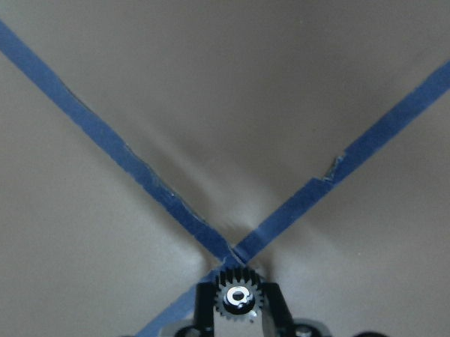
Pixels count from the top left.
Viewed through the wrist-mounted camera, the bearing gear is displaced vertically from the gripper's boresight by 0.008 metres up.
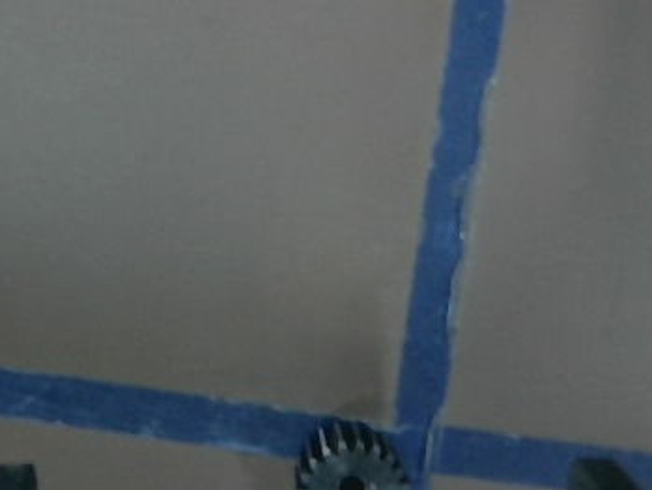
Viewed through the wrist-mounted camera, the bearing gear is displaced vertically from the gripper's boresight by 0.004 metres down.
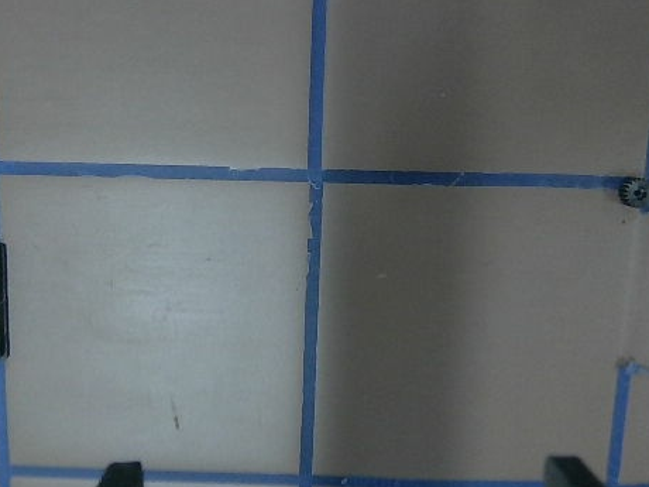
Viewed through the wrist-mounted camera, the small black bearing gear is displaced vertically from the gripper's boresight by 0.054 metres up.
